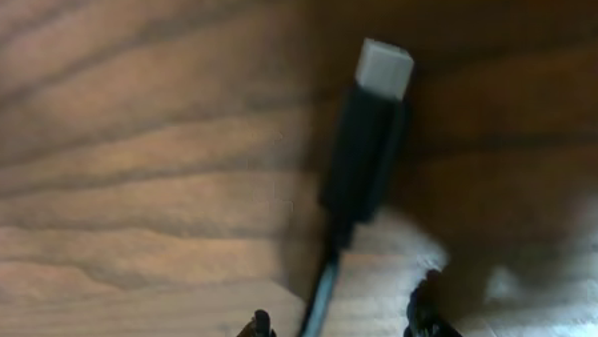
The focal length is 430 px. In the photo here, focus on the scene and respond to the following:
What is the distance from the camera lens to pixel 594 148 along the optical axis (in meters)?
0.063

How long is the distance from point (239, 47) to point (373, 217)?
0.041 m

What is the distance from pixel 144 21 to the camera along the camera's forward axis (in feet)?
0.294

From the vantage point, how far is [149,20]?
3.50 inches

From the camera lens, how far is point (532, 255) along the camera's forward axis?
7.4 cm

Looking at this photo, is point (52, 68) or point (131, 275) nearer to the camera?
point (52, 68)

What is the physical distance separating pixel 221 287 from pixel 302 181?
0.147 ft

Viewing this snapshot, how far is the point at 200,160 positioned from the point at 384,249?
1.78 inches

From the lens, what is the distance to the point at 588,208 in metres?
0.066

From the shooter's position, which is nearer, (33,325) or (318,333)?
(318,333)

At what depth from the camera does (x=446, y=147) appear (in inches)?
2.87

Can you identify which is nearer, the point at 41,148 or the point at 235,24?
the point at 235,24

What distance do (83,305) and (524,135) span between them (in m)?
0.152

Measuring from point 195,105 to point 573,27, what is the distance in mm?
69

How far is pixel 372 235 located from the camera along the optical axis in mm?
87

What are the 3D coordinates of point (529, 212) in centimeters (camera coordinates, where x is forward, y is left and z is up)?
(7.1, -4.0, -0.7)

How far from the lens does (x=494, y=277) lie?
0.259 ft

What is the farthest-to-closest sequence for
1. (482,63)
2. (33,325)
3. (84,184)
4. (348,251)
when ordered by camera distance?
1. (33,325)
2. (84,184)
3. (348,251)
4. (482,63)

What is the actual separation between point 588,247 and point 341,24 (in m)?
0.056

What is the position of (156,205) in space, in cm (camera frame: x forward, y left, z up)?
(11.2, 3.6, -1.0)

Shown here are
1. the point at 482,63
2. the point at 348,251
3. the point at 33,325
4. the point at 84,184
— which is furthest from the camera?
the point at 33,325

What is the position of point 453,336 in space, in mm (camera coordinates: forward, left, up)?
(75, -28, -30)

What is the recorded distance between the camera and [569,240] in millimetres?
70
